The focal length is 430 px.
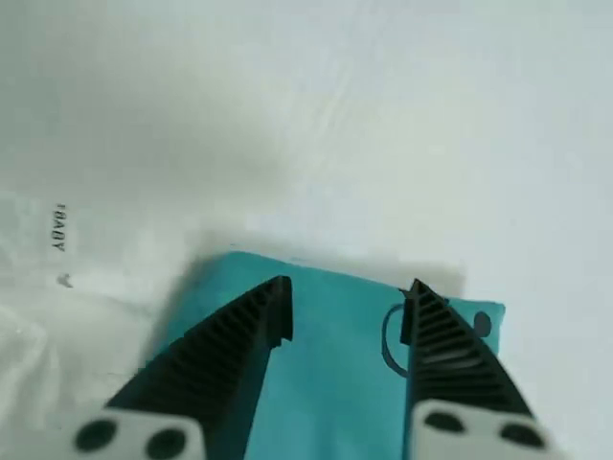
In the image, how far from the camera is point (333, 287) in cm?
17.1

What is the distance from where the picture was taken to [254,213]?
0.566 ft

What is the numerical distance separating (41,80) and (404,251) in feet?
0.506

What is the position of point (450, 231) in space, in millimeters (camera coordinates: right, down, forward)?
(62, 0, 199)

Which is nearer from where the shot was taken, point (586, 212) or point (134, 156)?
point (134, 156)

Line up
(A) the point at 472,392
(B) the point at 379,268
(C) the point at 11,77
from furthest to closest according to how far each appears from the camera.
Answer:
(B) the point at 379,268 → (C) the point at 11,77 → (A) the point at 472,392

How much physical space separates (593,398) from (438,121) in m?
0.167

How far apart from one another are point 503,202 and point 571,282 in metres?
0.058

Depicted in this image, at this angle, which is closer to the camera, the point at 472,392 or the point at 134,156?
the point at 472,392

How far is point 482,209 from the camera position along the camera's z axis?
0.669 feet

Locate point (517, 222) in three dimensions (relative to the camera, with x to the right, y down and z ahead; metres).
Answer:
(0.097, -0.004, 0.210)

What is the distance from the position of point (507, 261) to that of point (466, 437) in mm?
153

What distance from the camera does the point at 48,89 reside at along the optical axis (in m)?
0.151

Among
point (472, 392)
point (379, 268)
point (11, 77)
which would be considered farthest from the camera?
point (379, 268)

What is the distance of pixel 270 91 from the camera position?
0.174 m

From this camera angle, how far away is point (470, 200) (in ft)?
0.663

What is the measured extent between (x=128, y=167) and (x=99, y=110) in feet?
0.072

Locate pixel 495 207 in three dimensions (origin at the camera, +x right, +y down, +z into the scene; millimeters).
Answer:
(85, -11, 206)

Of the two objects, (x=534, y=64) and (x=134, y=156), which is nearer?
(x=134, y=156)

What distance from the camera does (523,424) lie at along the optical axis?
0.075 m

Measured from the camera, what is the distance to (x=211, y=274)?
167 mm

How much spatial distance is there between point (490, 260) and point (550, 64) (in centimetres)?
10.2

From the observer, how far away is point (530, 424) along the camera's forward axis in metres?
0.075
